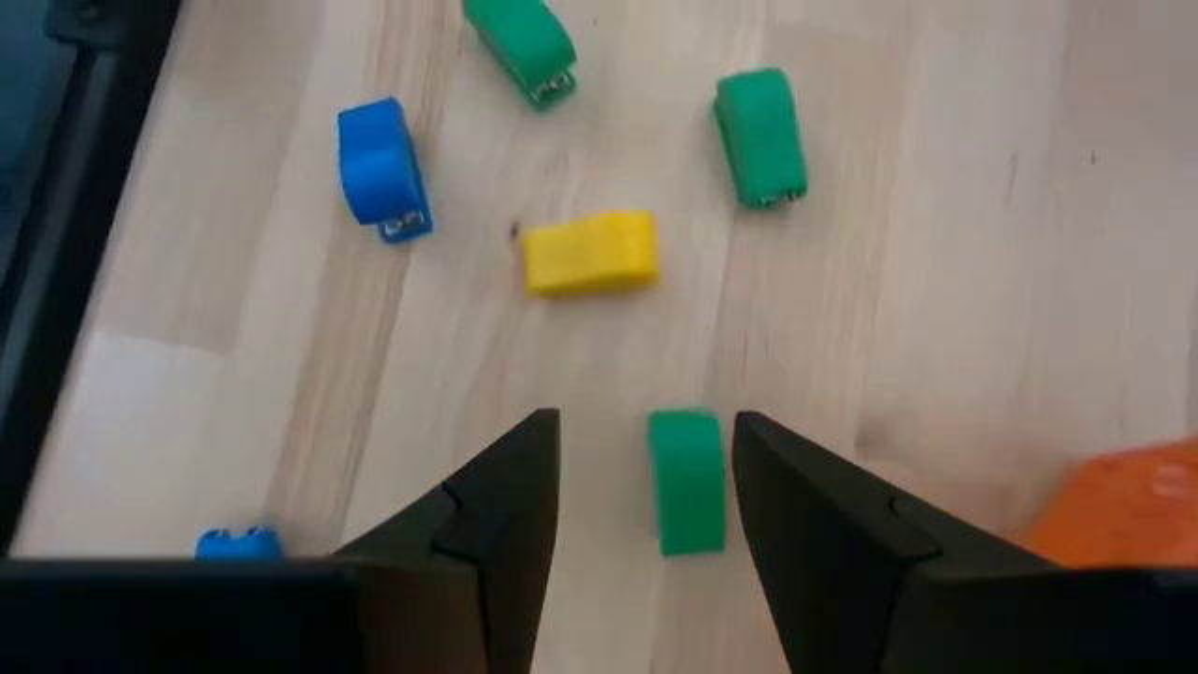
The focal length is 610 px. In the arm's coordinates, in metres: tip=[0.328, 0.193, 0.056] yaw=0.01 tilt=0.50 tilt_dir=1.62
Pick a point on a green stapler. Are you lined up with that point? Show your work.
Green stapler: at (687, 480)
Spot straight below the gripper: (638, 433)
Error right in the image ≈ 0.012 m
Error up in the image ≈ -0.011 m
Image right, in the arm's axes = (cos(yaw), sin(yaw)) = (cos(0.01), sin(0.01)) = (1.000, 0.010)
Image up, in the arm's axes = (-sin(yaw), cos(yaw)) = (-0.010, 1.000)
Move = error right × image right + error up × image up = 0.012 × (1.000, 0.010) + (-0.011) × (-0.010, 1.000) = (0.012, -0.011) m
New position = tip + move = (0.328, 0.193) + (0.012, -0.011) = (0.340, 0.182) m
Distance to move = √(0.012² + (-0.011)²) = 0.016 m
Lined up (within 0.02 m)? 0.016 < 0.02, so yes
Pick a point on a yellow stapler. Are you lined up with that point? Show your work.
Yellow stapler: at (590, 253)
Spot straight below the gripper: (638, 433)
Error right in the image ≈ -0.013 m
Error up in the image ≈ 0.048 m
Image right, in the arm's axes = (cos(yaw), sin(yaw)) = (cos(0.01), sin(0.01)) = (1.000, 0.010)
Image up, in the arm's axes = (-sin(yaw), cos(yaw)) = (-0.010, 1.000)
Move = error right × image right + error up × image up = -0.013 × (1.000, 0.010) + 0.048 × (-0.010, 1.000) = (-0.013, 0.048) m
New position = tip + move = (0.328, 0.193) + (-0.013, 0.048) = (0.315, 0.241) m
Distance to move = √((-0.013)² + 0.048²) = 0.050 m
Lined up (within 0.02 m)? 0.050 ≥ 0.02, so no
